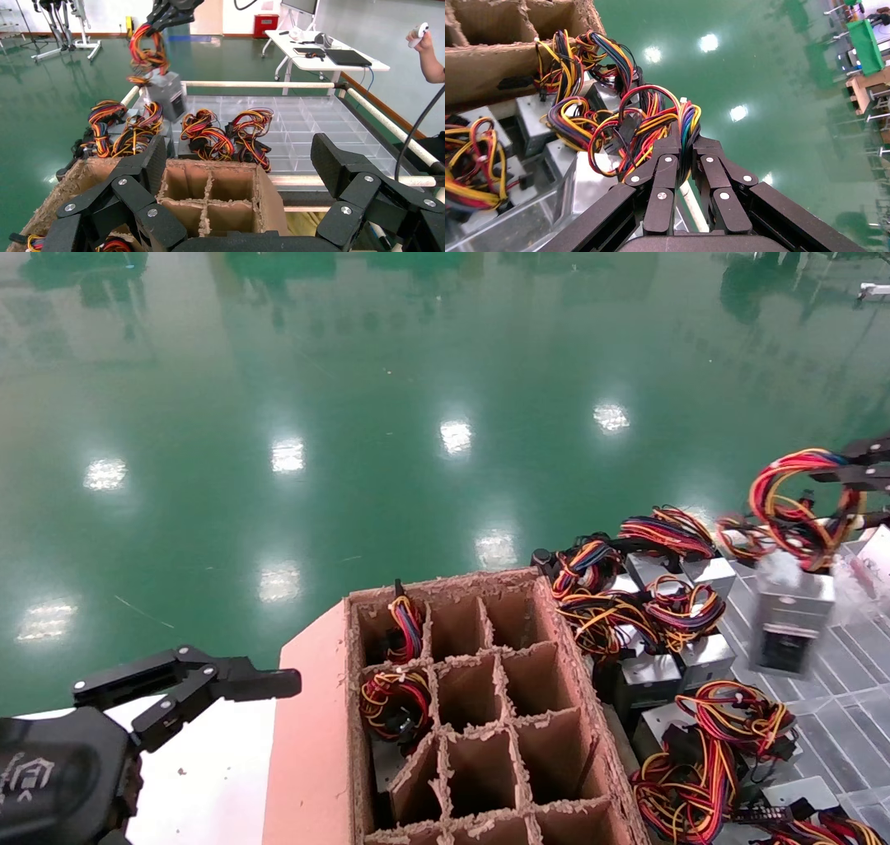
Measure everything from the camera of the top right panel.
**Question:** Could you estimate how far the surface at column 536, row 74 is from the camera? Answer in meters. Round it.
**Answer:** Somewhere near 0.39 meters.

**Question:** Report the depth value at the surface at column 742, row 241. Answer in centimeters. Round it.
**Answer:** About 6 centimeters from the camera.

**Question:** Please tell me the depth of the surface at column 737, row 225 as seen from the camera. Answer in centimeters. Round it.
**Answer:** Roughly 7 centimeters.

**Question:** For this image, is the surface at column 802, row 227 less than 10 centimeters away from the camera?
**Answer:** yes

